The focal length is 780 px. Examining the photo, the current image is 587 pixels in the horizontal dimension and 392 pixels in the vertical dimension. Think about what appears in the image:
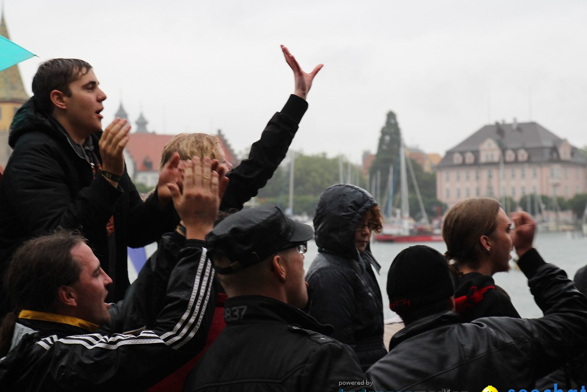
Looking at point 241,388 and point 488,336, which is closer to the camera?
point 241,388

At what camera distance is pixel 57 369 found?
2.44 meters

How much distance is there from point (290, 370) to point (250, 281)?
0.35 metres

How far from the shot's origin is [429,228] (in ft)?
255

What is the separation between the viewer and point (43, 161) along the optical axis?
3.15 m

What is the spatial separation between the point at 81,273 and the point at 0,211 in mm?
697

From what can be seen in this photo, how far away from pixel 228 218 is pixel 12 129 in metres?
1.35

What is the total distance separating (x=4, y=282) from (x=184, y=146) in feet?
3.14

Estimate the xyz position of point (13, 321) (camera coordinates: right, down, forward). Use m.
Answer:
(-0.94, 0.42, 2.63)

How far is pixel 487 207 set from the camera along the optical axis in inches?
144

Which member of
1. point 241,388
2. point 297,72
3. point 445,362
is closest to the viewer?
point 241,388

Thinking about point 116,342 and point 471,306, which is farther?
point 471,306

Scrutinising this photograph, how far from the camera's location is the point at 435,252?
2.93m

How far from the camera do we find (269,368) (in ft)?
7.43

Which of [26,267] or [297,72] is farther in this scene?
[297,72]

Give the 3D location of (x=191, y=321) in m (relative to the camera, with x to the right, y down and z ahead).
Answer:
(-0.33, 0.40, 2.50)

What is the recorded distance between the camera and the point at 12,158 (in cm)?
314

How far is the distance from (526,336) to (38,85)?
2.29 metres

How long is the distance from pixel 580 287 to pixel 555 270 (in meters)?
0.95

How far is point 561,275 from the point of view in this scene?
10.4ft

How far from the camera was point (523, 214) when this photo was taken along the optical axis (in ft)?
10.8

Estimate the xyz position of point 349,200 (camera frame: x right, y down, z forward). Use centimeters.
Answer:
(30, 2, 421)

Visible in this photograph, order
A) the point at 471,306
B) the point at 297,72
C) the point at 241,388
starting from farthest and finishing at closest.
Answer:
the point at 297,72 > the point at 471,306 > the point at 241,388
